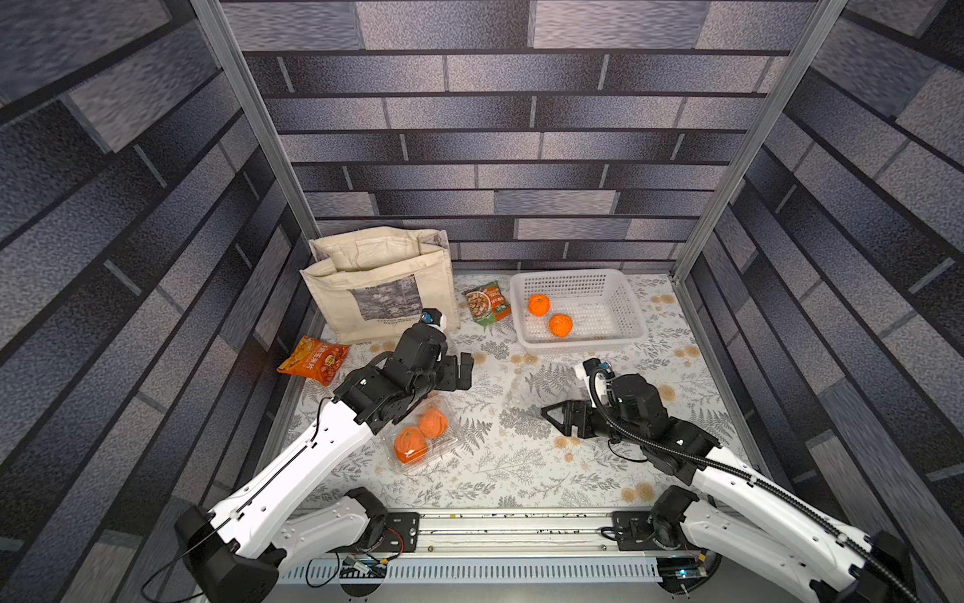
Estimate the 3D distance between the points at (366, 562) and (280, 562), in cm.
33.4
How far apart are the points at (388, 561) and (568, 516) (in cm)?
38.2
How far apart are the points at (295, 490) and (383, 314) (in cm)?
61.2
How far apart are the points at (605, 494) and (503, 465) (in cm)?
23.4
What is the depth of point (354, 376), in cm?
51.1
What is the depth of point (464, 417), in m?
0.92
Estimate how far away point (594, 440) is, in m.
0.88
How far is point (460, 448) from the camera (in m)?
0.87
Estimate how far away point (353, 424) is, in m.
0.47
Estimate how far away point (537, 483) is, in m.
0.82
